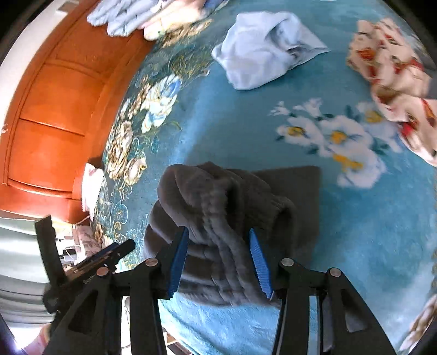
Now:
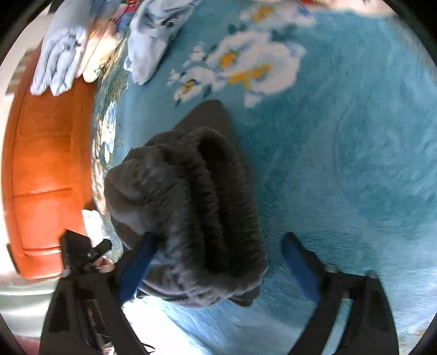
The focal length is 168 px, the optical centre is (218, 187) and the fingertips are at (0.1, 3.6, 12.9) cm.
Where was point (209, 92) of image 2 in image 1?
[314, 152]
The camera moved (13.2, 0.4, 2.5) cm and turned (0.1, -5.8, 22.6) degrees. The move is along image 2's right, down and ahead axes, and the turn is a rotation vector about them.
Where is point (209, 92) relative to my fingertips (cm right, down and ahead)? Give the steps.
In image 1: (314, 152)
Lens distortion: too large to triangulate
Estimated depth ≈ 16.1 cm
Right of the camera ≈ -1.0 cm
Down from the camera ≈ -10.4 cm
From the fingertips = (right, down, depth) − fingertips = (-1.0, -10.4, 16.1) − (0.1, 3.6, 12.9) = (-1.1, -14.0, 3.2) cm
Between the fingers? no
